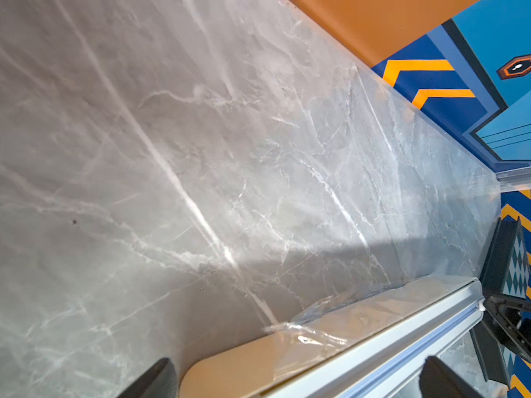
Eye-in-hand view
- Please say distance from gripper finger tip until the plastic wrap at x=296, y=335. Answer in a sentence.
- The plastic wrap at x=296, y=335 sits 10 cm from the gripper's fingertips.
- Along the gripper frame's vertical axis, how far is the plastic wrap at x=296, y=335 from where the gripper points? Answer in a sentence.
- The TCP, moving up or down in the gripper's frame to center on the plastic wrap at x=296, y=335, needs to go 7 cm down.
